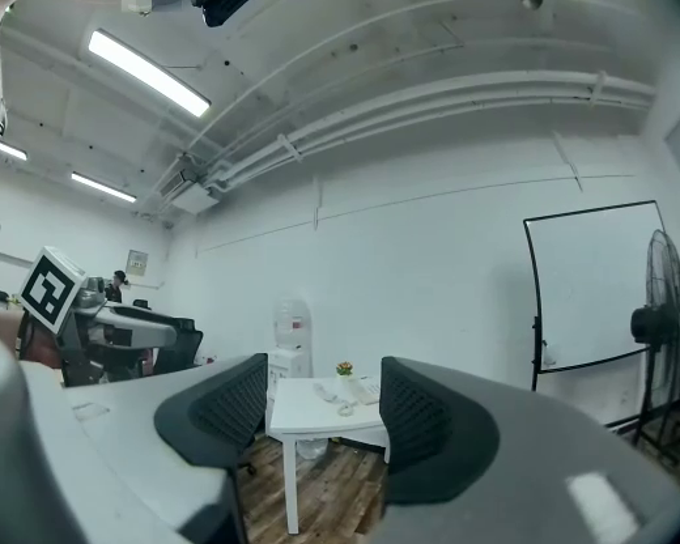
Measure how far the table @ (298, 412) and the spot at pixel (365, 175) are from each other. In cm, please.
198.7 centimeters
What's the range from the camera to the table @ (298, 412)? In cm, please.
77.6 centimeters
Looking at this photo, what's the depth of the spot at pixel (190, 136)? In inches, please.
78.1 inches
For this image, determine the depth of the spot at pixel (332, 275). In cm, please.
181.0 centimeters
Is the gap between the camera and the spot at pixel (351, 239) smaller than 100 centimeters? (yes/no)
No
